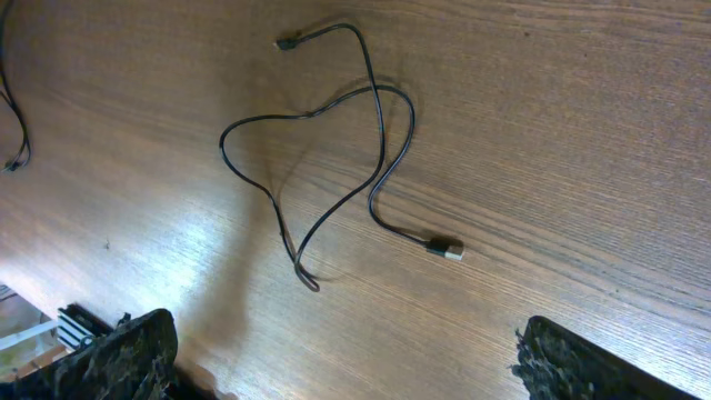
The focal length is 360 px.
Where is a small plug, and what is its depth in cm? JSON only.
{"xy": [442, 246], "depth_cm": 29.9}
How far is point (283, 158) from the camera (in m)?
0.360
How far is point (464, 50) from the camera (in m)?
0.273
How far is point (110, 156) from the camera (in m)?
0.481
